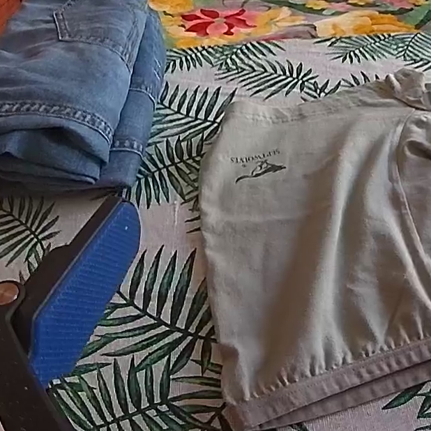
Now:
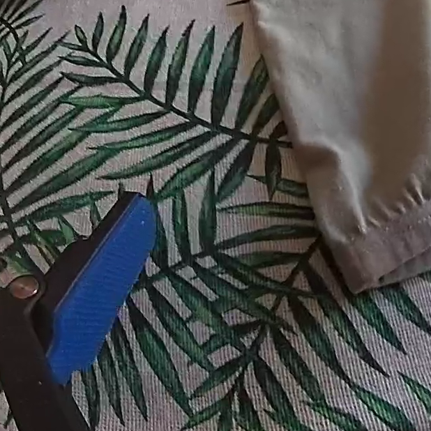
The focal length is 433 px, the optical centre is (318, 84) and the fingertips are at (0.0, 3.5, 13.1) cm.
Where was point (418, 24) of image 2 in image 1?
[318, 247]
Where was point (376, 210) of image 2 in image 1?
[257, 388]
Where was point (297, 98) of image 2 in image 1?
[222, 310]
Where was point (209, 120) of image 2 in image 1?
[169, 322]
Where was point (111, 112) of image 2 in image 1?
[108, 313]
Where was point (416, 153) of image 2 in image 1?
[288, 353]
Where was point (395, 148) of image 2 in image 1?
[279, 347]
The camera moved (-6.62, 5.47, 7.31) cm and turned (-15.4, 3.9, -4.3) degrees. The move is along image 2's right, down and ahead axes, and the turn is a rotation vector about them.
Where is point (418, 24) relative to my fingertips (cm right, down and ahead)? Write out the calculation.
Same point in image 1: (318, 247)
Lens distortion: small
Corrected for the turn = (318, 247) rotated by (15.4, -3.9, 4.3) degrees = (282, 122)
Shift in x = 282 - 418 = -136 px
Pixels from centre = 282 - 318 = -36 px
Depth = (focal length * move right - pixels from centre * move ahead) / shift = (433 * (-6.62) - (-36) * 7.31) / (-136) = (-2866.46 - (-263.16)) / (-136) = -2603.3 / (-136) = 19.1 cm
Right of the camera = (x - centre x) * depth / focal length = (418 - 318) * 19.1 / 433 = 4.4 cm
Down from the camera = (y - centre y) * depth / focal length = (24 - 84) * 19.1 / 433 = -2.6 cm
From the fingertips = (right, down, depth) - fingertips = (4.4, -2.6, 19.1) - (0.0, 3.5, 13.1) = (4.4, -6.1, 6.0) cm
If I closed now, would that point be between the fingertips? no
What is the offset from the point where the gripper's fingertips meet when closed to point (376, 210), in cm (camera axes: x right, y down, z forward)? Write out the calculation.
Same point in image 1: (257, 388)
Lens distortion: too large to triangulate
Depth by eye ~ 12.1 cm
Right of the camera ~ 1.7 cm
Down from the camera ~ 3.7 cm
From the fingertips = (right, down, depth) - fingertips = (1.7, 3.7, 12.1) - (0.0, 3.5, 13.1) = (1.7, 0.2, -1.0) cm
If I closed now, would that point be between the fingertips? yes
